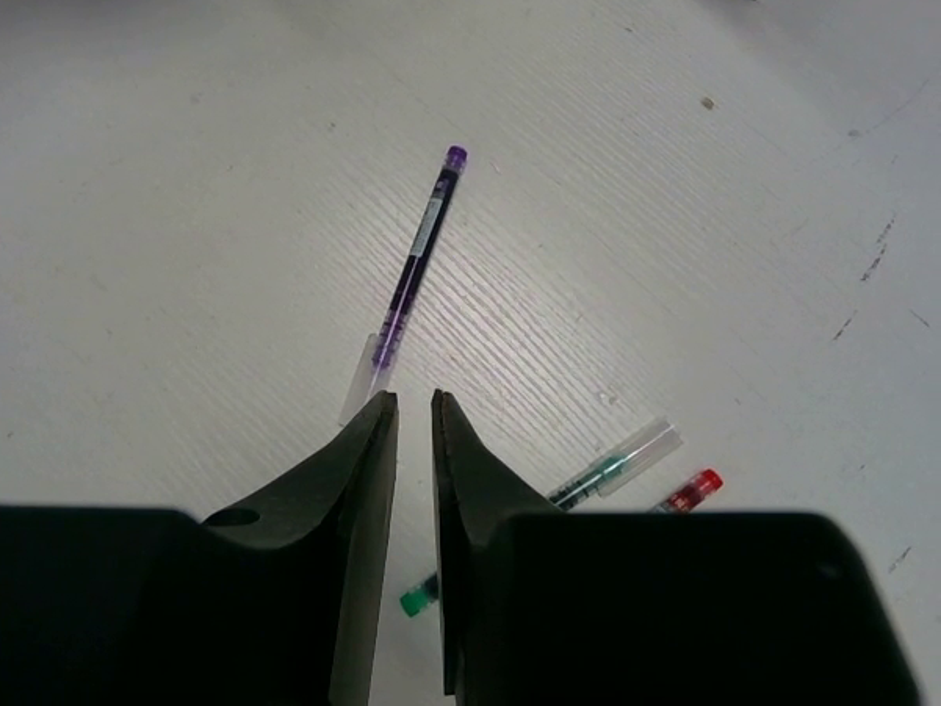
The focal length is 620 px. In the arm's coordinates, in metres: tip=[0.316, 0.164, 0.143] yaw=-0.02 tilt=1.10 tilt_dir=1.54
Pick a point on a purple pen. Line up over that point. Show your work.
Purple pen: at (374, 365)
Spot straight below the gripper: (424, 437)
Gap right in the picture ≈ -0.023 m
Gap up in the picture ≈ 0.033 m
Picture right, in the arm's axes = (cos(yaw), sin(yaw)) = (cos(-0.02), sin(-0.02)) = (1.000, -0.020)
Picture up, in the arm's axes = (-sin(yaw), cos(yaw)) = (0.020, 1.000)
Move = gap right × picture right + gap up × picture up = -0.023 × (1.000, -0.020) + 0.033 × (0.020, 1.000) = (-0.022, 0.033) m
Target = tip + move = (0.316, 0.164) + (-0.022, 0.033) = (0.294, 0.197) m
Length of the move = √((-0.022)² + 0.033²) = 0.040 m
Lined up before the move (within 0.02 m)? 0.040 ≥ 0.02, so no
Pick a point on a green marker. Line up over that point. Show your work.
Green marker: at (656, 439)
Spot straight below the gripper: (424, 437)
Gap right in the picture ≈ 0.105 m
Gap up in the picture ≈ -0.001 m
Picture right, in the arm's axes = (cos(yaw), sin(yaw)) = (cos(-0.02), sin(-0.02)) = (1.000, -0.020)
Picture up, in the arm's axes = (-sin(yaw), cos(yaw)) = (0.020, 1.000)
Move = gap right × picture right + gap up × picture up = 0.105 × (1.000, -0.020) + (-0.001) × (0.020, 1.000) = (0.105, -0.003) m
Target = tip + move = (0.316, 0.164) + (0.105, -0.003) = (0.421, 0.161) m
Length of the move = √(0.105² + (-0.003)²) = 0.105 m
Lined up before the move (within 0.02 m)? 0.105 ≥ 0.02, so no
